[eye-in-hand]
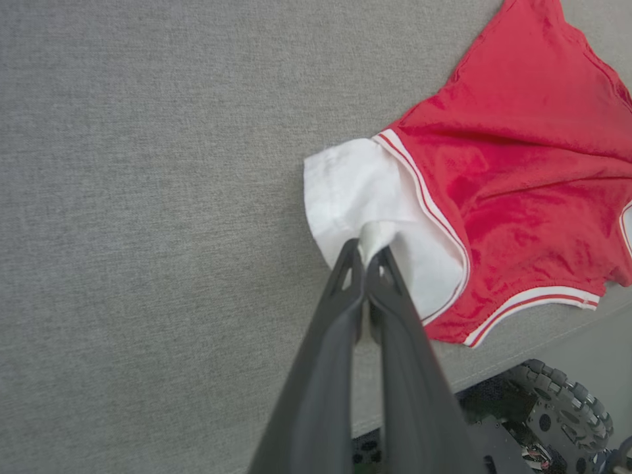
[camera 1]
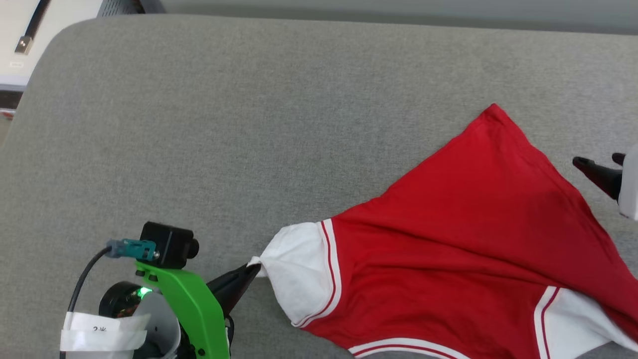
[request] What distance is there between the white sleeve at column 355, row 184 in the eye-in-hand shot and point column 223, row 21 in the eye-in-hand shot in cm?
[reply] 13.2 cm
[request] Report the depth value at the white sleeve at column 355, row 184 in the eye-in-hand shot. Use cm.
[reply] 18.0 cm
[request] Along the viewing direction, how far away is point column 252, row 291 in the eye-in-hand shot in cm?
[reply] 18.8 cm
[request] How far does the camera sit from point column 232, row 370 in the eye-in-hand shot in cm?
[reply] 18.5 cm
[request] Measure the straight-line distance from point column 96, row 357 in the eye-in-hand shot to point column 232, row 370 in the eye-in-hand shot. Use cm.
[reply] 6.5 cm
